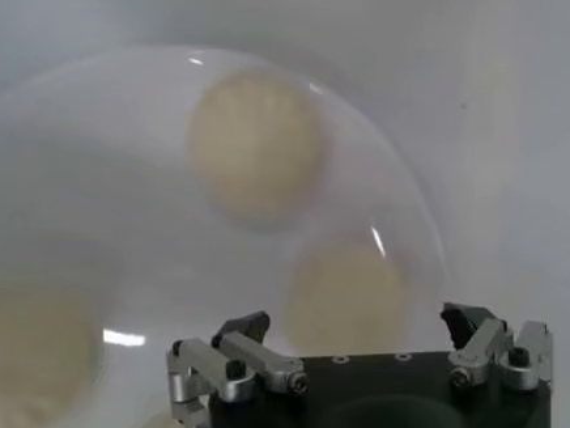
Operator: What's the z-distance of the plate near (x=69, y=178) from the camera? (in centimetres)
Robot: About 26.4cm
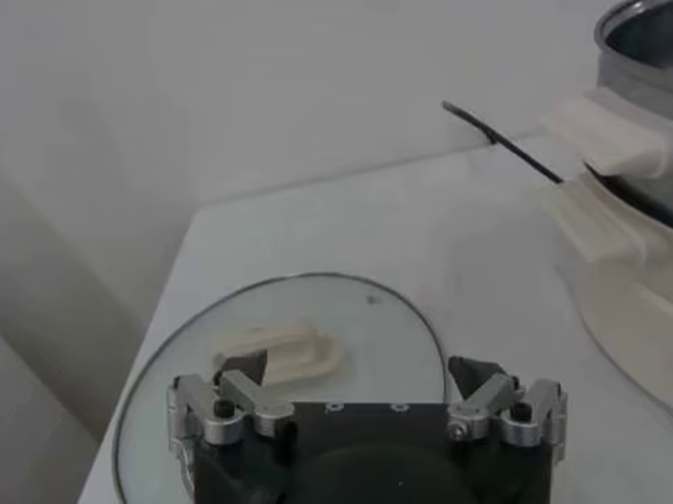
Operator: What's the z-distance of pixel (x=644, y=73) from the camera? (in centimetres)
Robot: About 23.3cm
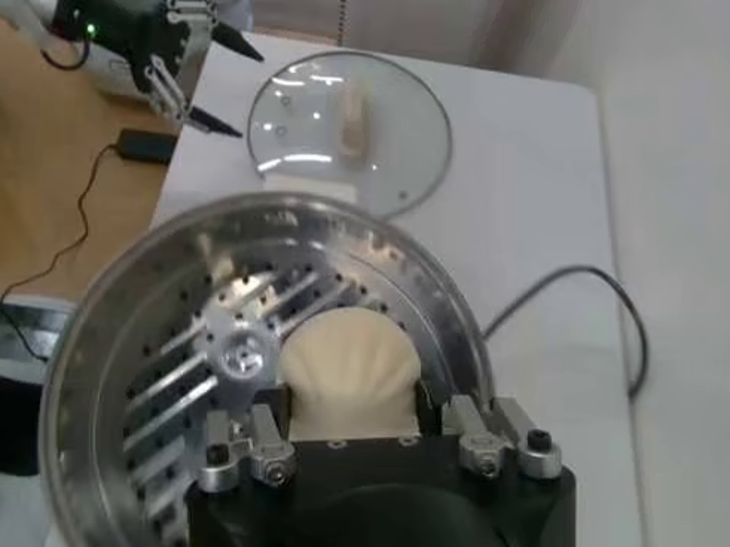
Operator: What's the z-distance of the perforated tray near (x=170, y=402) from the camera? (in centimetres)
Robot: About 37.2cm
